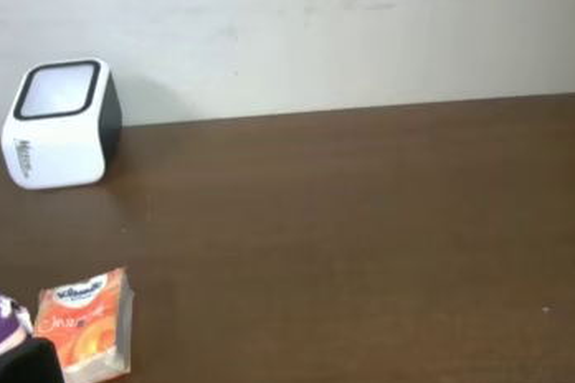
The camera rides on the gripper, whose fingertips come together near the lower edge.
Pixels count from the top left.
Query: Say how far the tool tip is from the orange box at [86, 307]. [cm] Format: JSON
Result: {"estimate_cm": 27.8}
